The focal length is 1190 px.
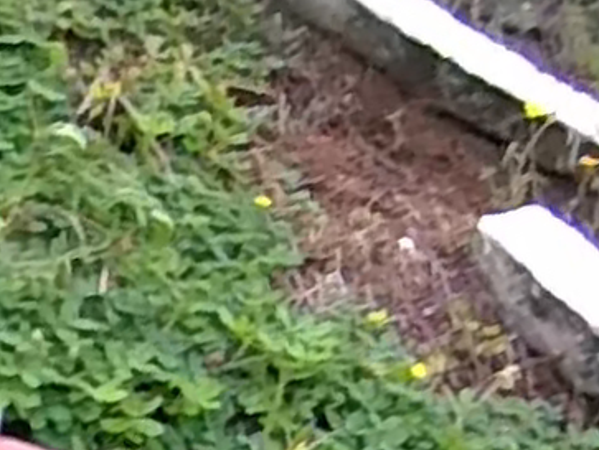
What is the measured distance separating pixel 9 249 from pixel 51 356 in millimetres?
110

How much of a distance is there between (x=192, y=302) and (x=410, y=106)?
2.056 feet

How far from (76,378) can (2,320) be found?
8.0 centimetres

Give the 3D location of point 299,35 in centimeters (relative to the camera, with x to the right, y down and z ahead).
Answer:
(0.0, -26.1, 163.2)

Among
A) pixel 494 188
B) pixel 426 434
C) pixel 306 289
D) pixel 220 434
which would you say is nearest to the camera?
pixel 220 434

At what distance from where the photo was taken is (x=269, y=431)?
1.083 m

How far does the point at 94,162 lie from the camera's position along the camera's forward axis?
1.190 m

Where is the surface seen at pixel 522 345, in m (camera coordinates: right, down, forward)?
(0.269, 0.146, 1.445)

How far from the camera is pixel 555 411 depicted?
1322mm

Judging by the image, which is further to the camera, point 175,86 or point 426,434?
point 175,86

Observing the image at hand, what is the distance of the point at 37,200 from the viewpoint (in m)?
1.091

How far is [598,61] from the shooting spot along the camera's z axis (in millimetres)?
2215

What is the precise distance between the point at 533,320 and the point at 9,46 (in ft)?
2.226

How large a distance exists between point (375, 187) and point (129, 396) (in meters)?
0.627

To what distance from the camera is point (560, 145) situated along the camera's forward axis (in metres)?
1.726

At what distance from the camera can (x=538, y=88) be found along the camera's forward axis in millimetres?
1764

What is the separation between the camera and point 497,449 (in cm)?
123.5

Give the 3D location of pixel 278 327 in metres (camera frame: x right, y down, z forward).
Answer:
(-0.020, 0.097, 1.149)

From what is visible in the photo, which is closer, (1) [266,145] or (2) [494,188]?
(1) [266,145]

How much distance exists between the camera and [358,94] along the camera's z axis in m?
1.676

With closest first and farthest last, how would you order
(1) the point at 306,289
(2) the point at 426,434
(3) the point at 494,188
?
(2) the point at 426,434
(1) the point at 306,289
(3) the point at 494,188

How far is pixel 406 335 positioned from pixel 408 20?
0.575 meters
